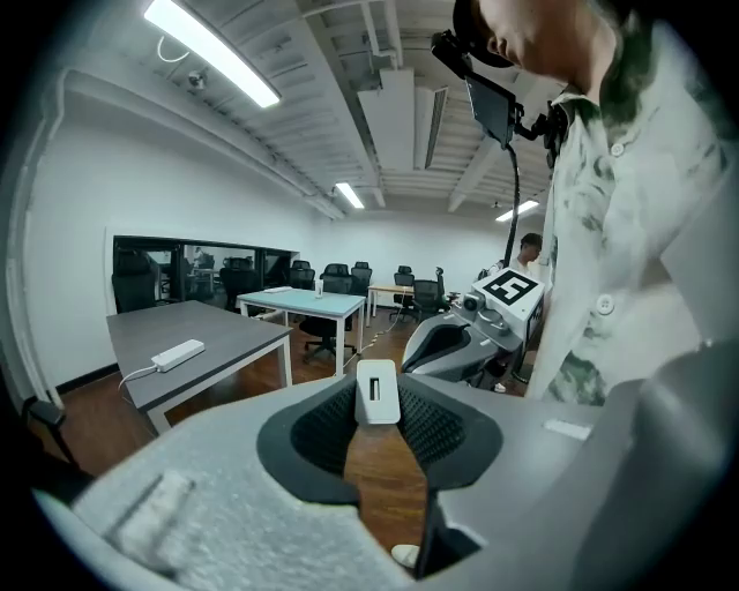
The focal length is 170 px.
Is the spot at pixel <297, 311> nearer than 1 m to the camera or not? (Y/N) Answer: N
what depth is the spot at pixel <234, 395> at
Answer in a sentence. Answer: The distance between the lens and the spot at pixel <234, 395> is 1.13 m.
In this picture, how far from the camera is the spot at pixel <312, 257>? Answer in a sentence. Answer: The depth of the spot at pixel <312, 257> is 4.42 m.
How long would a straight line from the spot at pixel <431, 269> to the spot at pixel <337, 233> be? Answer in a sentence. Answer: distance from the spot at pixel <431, 269> to the spot at pixel <337, 233> is roughly 2.51 m
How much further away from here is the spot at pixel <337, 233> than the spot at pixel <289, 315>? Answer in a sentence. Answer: Behind the spot at pixel <289, 315>, at a greater camera distance, sits the spot at pixel <337, 233>, by 1.17 m.
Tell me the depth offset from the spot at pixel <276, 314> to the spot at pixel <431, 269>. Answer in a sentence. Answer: Along the optical axis, the spot at pixel <431, 269> is offset behind the spot at pixel <276, 314> by 0.86 m.
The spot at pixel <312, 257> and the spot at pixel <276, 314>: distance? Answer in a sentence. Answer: The direct distance between the spot at pixel <312, 257> and the spot at pixel <276, 314> works out to 1.90 m.
